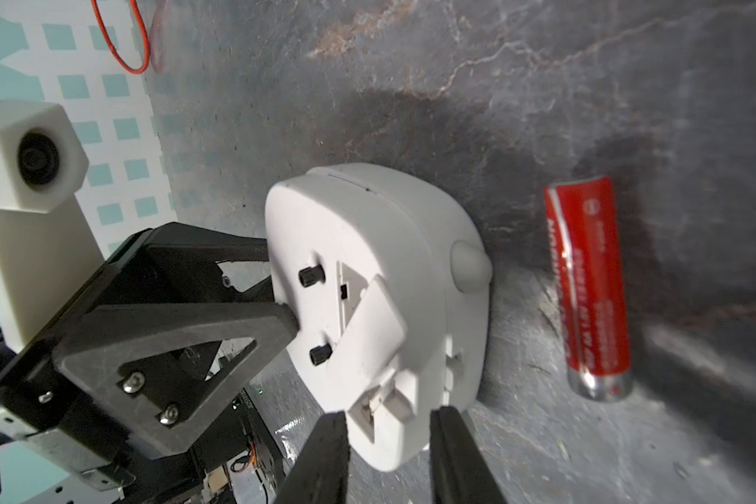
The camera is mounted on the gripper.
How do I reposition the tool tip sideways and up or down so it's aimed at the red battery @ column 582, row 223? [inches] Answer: 1.6 inches right, 2.1 inches up.
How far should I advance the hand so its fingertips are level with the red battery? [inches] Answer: 0.4 inches.
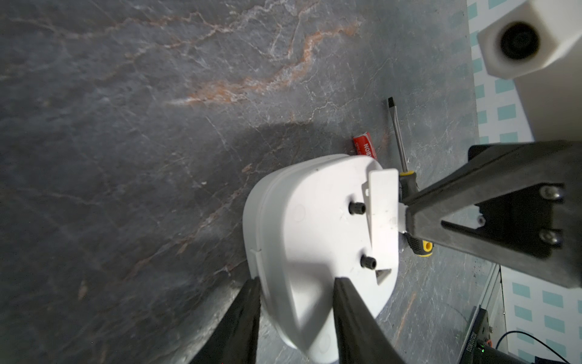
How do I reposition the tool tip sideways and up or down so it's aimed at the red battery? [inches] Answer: 2.2 inches right, 1.4 inches up.
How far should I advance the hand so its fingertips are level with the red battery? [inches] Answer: 4.0 inches.
